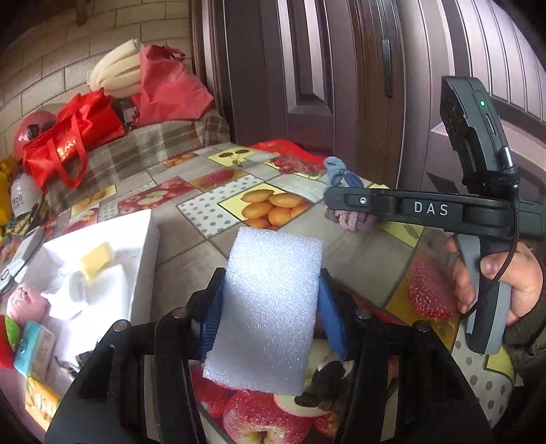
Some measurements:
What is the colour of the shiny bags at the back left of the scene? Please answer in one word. Red
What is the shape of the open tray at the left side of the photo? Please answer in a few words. Rectangular with raised sides
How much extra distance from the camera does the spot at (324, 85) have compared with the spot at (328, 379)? around 48.9 cm
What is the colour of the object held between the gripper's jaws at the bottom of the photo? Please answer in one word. White
